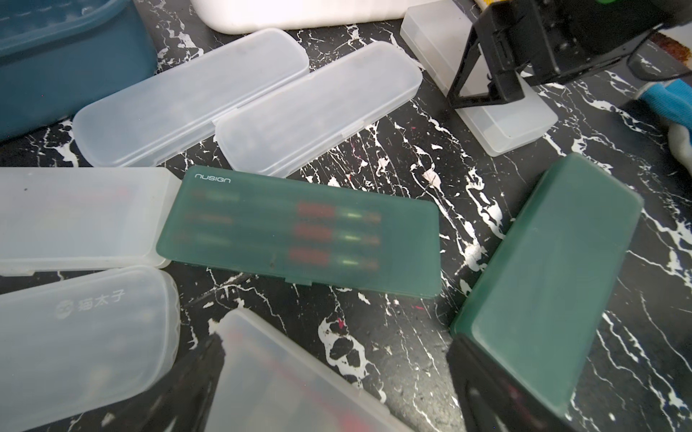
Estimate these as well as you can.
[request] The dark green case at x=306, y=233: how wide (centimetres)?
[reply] 7.1 cm
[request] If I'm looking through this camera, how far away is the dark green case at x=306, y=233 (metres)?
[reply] 0.178 m
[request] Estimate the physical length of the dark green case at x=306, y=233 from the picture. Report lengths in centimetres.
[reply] 19.6 cm
